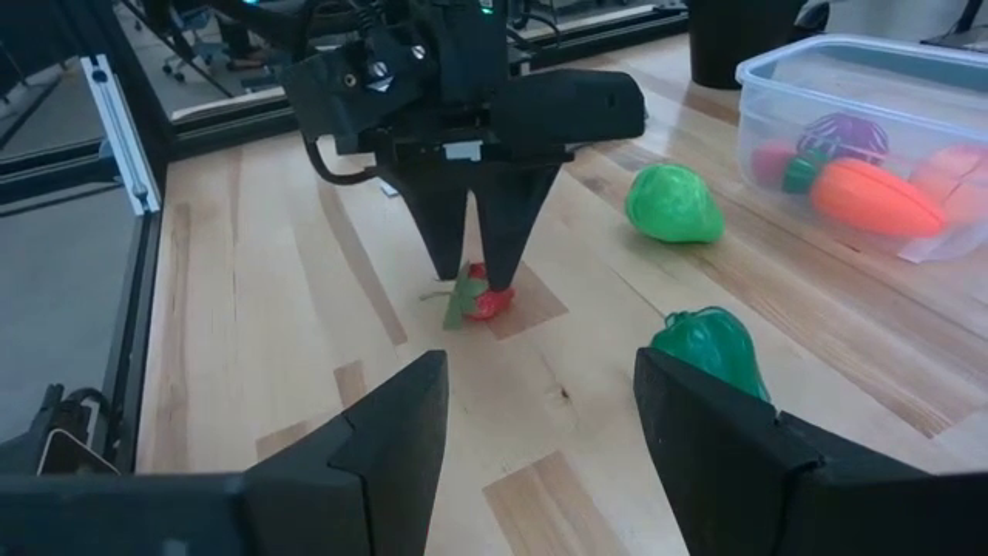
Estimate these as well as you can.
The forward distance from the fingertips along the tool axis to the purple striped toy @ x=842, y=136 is 21.1cm.
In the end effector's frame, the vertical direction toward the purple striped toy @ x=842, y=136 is up.
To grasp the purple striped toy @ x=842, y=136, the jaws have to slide right.
